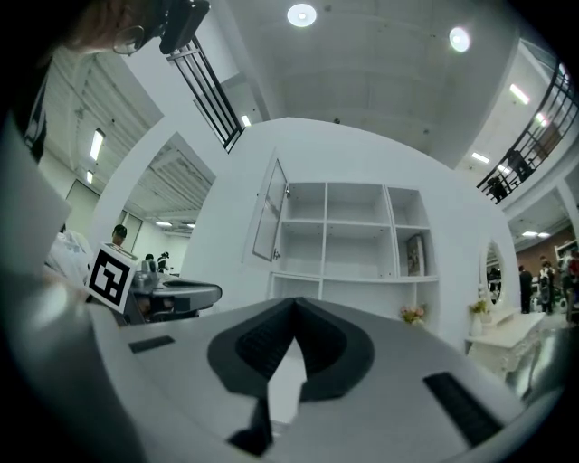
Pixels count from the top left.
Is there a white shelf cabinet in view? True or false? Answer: True.
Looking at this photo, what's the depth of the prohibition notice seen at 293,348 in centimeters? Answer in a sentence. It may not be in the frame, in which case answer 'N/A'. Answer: N/A
